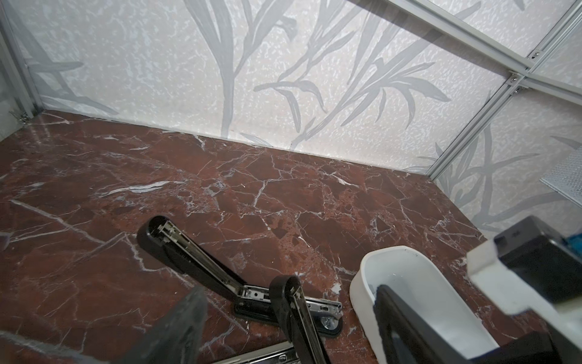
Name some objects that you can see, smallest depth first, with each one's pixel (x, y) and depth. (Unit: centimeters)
- black stapler: [159, 236], 19.6 cm
- white plastic container: [411, 274], 38.3 cm

